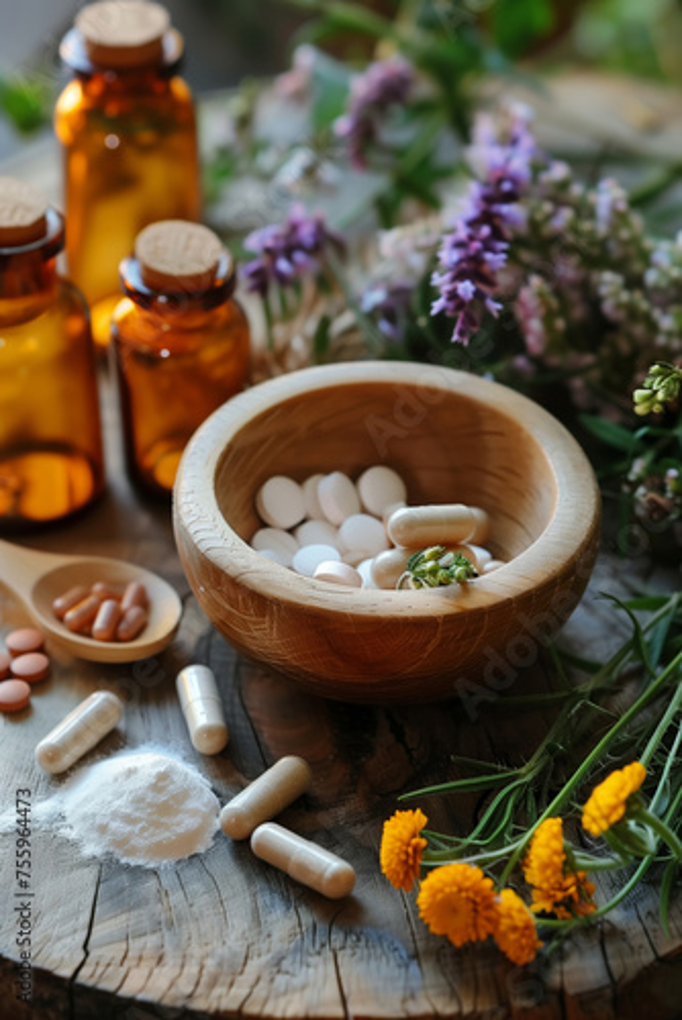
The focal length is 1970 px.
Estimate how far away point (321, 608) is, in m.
0.368
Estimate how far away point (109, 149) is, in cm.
48.4
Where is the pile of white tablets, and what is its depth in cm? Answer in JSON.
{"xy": [360, 527], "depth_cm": 42.0}
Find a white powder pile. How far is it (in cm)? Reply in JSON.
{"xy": [137, 808], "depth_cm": 37.7}
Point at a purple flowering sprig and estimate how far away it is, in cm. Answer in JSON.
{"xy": [484, 227], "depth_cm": 43.4}
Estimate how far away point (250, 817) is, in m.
0.377
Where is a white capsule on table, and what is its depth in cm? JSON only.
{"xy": [303, 861], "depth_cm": 36.7}
